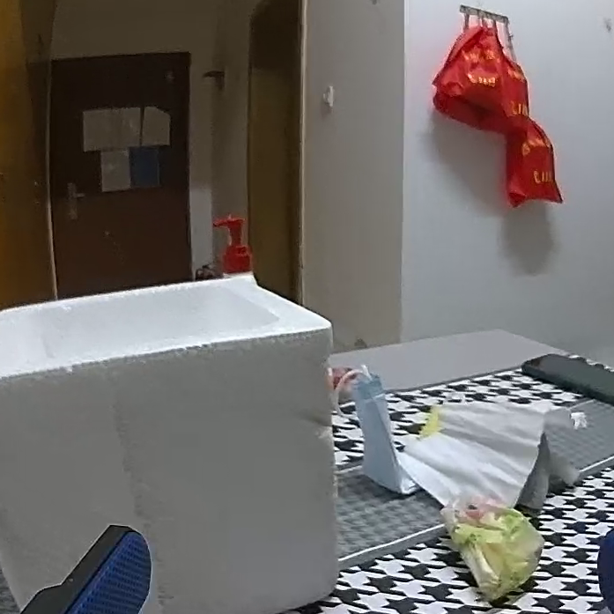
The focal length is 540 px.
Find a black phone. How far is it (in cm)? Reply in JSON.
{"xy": [589, 381], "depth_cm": 60.7}
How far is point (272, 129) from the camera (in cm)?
271.8
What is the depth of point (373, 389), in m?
0.395
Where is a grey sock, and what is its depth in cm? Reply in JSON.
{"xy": [484, 453], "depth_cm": 40.1}
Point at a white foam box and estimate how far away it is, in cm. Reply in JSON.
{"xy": [146, 453], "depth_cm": 21.7}
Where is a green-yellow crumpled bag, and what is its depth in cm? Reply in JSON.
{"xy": [495, 540], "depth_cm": 30.2}
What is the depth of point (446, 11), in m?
1.414
